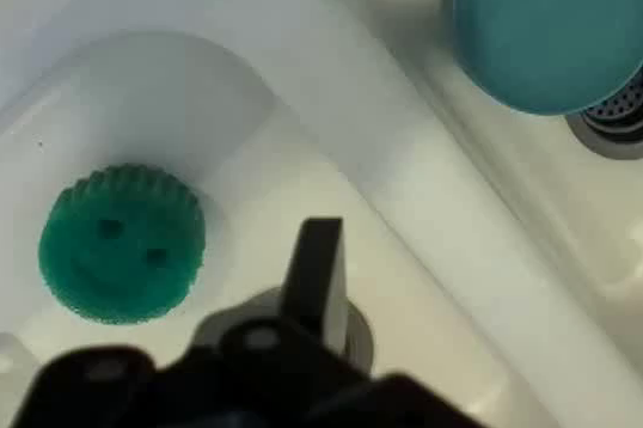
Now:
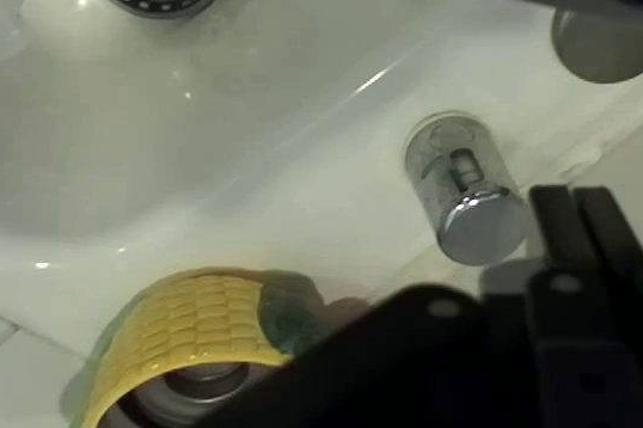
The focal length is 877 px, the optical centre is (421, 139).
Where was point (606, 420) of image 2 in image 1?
on the gripper
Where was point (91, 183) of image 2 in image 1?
out of view
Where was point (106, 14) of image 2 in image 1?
out of view
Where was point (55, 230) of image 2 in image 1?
out of view
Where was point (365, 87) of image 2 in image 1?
out of view
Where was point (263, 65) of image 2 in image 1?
out of view
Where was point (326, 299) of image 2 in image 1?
out of view
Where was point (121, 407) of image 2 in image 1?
out of view
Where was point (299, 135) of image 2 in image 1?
out of view
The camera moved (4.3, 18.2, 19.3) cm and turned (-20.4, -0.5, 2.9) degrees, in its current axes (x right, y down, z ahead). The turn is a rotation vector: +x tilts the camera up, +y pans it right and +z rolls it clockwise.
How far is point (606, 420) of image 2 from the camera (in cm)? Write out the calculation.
In image 1: it moves with the camera, so can't triangulate
Estimated depth ≈ 9.1 cm
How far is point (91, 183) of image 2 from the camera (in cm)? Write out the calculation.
In image 1: out of view, so can't triangulate
Estimated depth ≈ 44.8 cm
